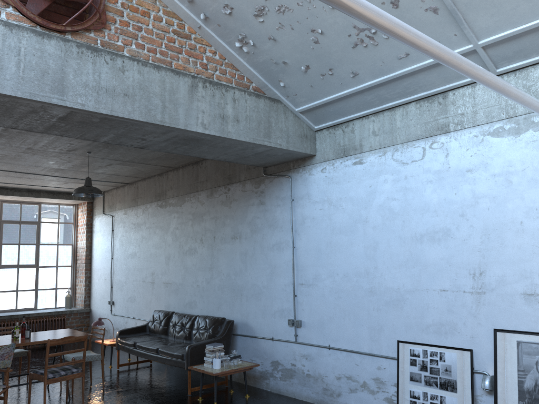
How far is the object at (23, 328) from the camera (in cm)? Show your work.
Edges: (24, 315), (23, 338)
Real size ≈ 33.8 cm
Size in pixels = √((24 - 23)² + (338 - 315)²) = 23 px
Focal length ≈ 470 px
Distance = focal length · real size / size in pixels = 470 · 33.8 / 23 = 690.7 cm
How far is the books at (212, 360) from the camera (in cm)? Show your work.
Edges: (204, 359), (222, 361)
Real size ≈ 26.1 cm
Size in pixels = √((222 - 204)² + (361 - 359)²) = 18 px
Distance = focal length · real size / size in pixels = 470 · 26.1 / 18 = 681.5 cm
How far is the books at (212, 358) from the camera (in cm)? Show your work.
Edges: (204, 358), (220, 358)
Real size ≈ 24.4 cm
Size in pixels = 220 - 204 = 16 px
Distance = focal length · real size / size in pixels = 470 · 24.4 / 16 = 716.8 cm
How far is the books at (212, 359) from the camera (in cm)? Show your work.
Edges: (204, 357), (221, 359)
Real size ≈ 26.2 cm
Size in pixels = √((221 - 204)² + (359 - 357)²) = 17 px
Distance = focal length · real size / size in pixels = 470 · 26.2 / 17 = 724.4 cm
